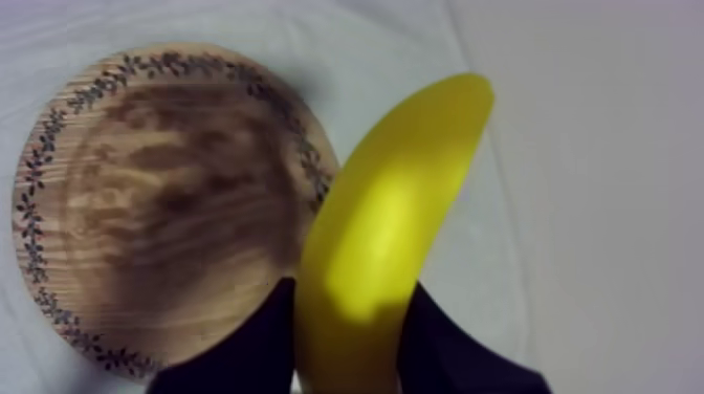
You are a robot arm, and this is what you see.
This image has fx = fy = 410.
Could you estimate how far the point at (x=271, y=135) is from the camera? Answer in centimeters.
About 35.4 cm
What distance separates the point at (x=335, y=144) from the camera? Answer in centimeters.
About 38.5 cm
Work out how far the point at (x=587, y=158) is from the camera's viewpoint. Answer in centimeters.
About 38.2 cm
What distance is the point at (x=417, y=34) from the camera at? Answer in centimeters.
About 42.8 cm
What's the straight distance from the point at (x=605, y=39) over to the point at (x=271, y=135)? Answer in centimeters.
About 33.6 cm
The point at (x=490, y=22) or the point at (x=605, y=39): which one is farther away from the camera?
The point at (x=490, y=22)
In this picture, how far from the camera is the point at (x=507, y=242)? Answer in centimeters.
About 47.8 cm
